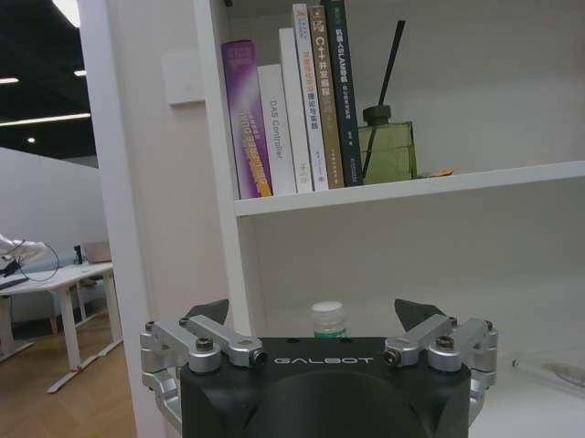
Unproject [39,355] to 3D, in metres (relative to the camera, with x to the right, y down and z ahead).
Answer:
(-2.272, 1.174, 3.194)

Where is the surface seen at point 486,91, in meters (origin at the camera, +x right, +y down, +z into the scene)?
(0.352, -0.243, 0.650)

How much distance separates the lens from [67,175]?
513.1 centimetres

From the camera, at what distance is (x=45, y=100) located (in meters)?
6.046

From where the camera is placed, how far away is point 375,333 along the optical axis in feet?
2.182

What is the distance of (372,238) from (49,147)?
6388 millimetres

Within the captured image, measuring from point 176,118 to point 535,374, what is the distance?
75.5cm

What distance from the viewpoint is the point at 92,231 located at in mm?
5393

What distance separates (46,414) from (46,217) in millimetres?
3110

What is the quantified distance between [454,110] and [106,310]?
4.767m

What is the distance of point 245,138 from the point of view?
18.24 inches

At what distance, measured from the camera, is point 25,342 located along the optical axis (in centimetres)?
358.5

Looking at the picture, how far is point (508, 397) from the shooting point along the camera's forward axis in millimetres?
552

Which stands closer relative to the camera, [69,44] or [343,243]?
[343,243]

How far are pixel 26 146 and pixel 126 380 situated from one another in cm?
486.7

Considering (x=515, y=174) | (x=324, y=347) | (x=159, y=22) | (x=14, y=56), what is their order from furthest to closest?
(x=14, y=56), (x=159, y=22), (x=515, y=174), (x=324, y=347)

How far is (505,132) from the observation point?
65.6cm

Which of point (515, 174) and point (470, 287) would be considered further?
point (470, 287)

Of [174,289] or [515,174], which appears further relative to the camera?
[174,289]

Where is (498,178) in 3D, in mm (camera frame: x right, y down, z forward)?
(238, -54, 416)

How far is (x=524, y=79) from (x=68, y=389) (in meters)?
3.042

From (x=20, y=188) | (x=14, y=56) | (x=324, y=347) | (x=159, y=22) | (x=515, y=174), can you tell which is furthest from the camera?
(x=14, y=56)

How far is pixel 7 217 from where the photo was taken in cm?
395.2
